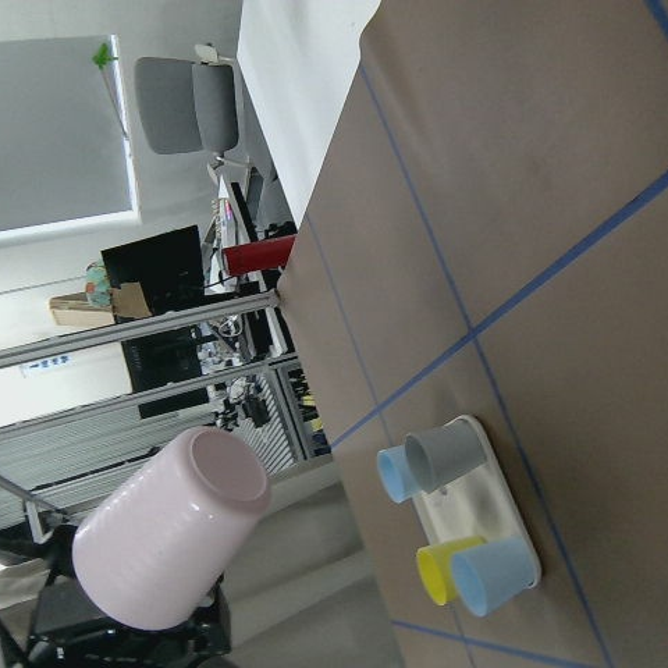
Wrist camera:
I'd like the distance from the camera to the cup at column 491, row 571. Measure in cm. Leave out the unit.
73.3

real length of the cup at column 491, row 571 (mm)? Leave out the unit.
103

